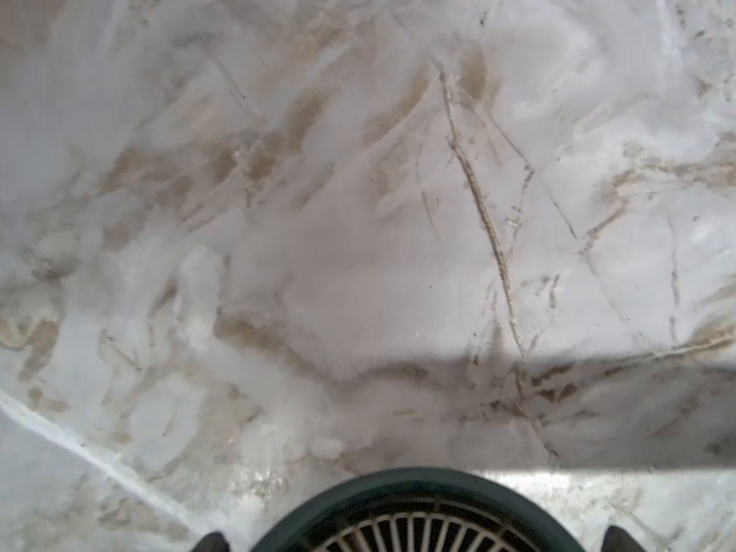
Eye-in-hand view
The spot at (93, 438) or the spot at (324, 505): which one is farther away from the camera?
the spot at (93, 438)
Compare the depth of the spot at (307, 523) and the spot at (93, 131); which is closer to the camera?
the spot at (307, 523)
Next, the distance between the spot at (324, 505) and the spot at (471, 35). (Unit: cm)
12.3 centimeters
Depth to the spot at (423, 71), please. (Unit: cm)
13.6 centimeters
